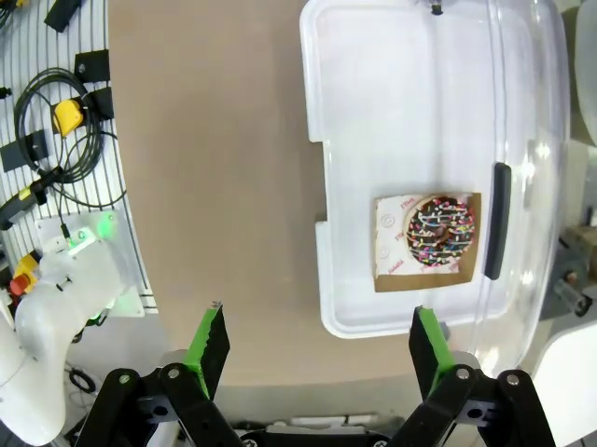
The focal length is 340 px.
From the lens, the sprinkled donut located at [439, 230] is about 0.397 m away.
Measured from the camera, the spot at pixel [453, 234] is 0.402 m away.
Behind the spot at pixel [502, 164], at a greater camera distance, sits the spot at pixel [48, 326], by 0.184 m.
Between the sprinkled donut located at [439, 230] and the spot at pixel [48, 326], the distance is 0.579 m.
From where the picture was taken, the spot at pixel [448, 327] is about 0.470 m away.
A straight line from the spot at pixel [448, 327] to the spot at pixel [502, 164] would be 0.329 m long.
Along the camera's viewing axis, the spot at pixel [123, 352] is 1.676 m out.
